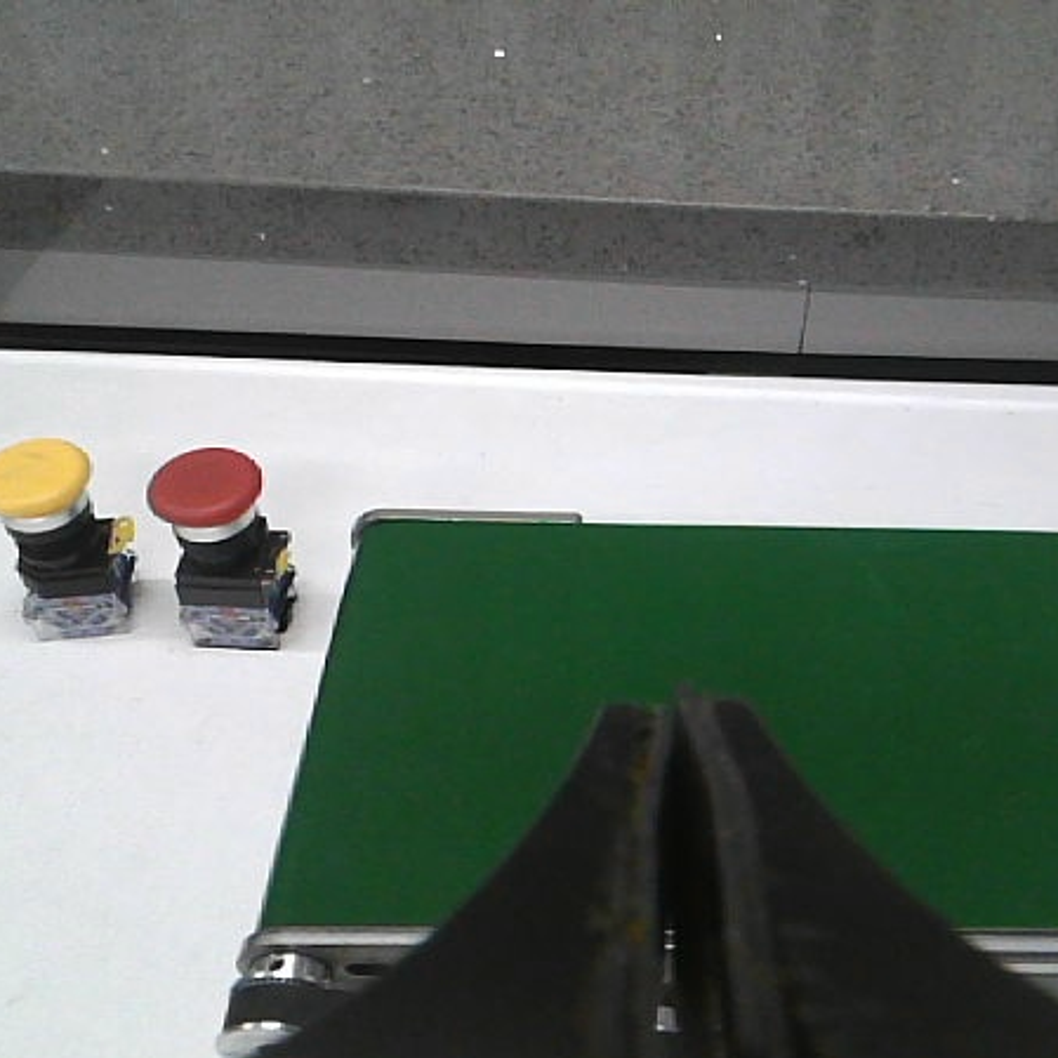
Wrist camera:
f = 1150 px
**Set the gripper width for the red button at (x=210, y=484): how wide is it? A rough figure will do.**
37 mm

**If you stretched a string from the yellow button at (x=38, y=477) straight to the red button at (x=210, y=484), how long would it be? A rough figure will do.**
60 mm

